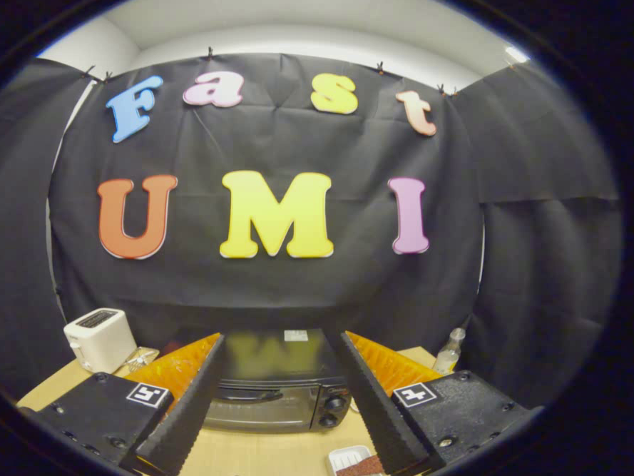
Measured from the camera, the toaster oven at x=273, y=386 is 26.7 cm away.
Measured from the camera, the small crinkled packet at x=140, y=357 is 45.0 cm away.
Measured from the camera, point x=398, y=223 is 75.0 cm away.
Measured from the camera, point x=374, y=399 is 7.2 cm away.
Measured from the camera, point x=312, y=177 is 71.2 cm away.
Measured from the camera, point x=277, y=115 is 68.9 cm away.
Taking depth into account, the small crinkled packet at x=140, y=357 and the toaster oven at x=273, y=386 are 54.0 cm apart.
